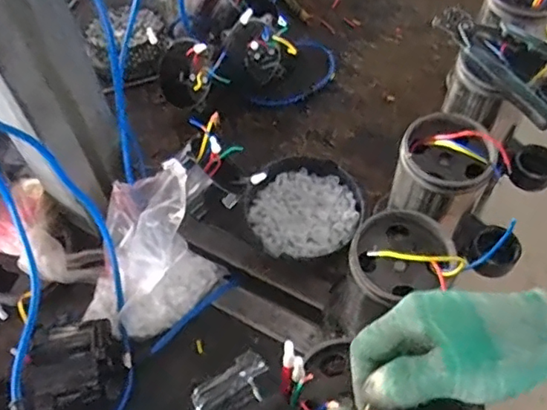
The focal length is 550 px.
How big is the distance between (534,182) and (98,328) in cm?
54.0

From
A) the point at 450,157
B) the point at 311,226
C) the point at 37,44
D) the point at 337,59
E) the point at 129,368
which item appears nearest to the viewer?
the point at 37,44

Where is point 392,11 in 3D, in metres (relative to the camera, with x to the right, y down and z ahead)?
(0.194, -0.314, 0.895)

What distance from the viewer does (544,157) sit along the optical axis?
2.316 ft

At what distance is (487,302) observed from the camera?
1.118 ft

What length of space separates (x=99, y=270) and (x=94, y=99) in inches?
8.22

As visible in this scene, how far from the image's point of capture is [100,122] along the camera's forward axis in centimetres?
59.3

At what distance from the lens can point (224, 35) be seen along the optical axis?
2.572 feet

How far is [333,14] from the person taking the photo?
90.6 cm

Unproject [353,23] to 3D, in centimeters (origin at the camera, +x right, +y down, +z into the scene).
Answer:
(13.1, -29.7, 90.2)

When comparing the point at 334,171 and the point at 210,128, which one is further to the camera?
the point at 334,171

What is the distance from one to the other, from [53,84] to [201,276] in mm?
267

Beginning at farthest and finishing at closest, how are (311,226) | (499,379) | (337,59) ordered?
(337,59), (311,226), (499,379)

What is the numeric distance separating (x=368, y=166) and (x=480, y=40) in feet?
0.745

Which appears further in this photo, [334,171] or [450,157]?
[334,171]

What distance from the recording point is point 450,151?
54.2cm

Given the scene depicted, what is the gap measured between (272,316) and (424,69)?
451mm

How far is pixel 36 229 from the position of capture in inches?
24.24

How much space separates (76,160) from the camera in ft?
1.896

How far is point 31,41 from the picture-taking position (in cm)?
46.7

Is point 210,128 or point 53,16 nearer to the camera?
point 53,16

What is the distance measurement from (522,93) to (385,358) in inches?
13.13

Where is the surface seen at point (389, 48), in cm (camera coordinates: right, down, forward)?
(18.1, -24.5, 86.2)
